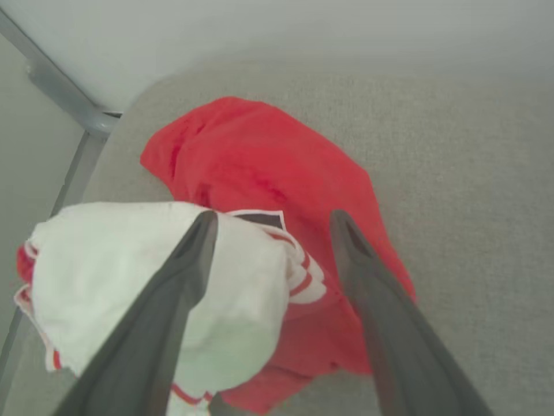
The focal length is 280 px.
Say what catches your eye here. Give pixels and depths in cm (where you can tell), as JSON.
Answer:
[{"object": "grey metal rail", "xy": [66, 104]}, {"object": "garment", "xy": [263, 167], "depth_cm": 16.9}, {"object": "white sleeve", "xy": [107, 272], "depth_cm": 12.2}]

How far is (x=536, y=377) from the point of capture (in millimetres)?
150

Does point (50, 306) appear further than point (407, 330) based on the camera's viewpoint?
Yes

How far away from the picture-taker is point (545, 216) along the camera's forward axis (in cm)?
18.4

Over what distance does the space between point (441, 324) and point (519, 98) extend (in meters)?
0.216

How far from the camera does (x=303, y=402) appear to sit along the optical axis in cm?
16.1

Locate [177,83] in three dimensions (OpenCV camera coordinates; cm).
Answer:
(-10.6, -13.2, 29.5)

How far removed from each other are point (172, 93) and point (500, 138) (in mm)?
303

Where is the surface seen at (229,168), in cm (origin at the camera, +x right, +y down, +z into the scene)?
(-2.9, -2.4, 17.2)

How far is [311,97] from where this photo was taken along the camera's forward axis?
252mm

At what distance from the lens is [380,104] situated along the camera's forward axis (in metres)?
0.241

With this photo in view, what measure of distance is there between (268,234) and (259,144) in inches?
3.08

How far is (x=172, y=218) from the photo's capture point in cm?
13.3

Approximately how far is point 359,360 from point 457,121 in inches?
8.20

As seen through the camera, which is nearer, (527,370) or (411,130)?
(527,370)

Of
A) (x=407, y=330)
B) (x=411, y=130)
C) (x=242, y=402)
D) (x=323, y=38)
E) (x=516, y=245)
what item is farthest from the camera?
(x=323, y=38)

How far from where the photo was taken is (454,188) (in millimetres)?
200

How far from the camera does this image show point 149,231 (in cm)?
12.9
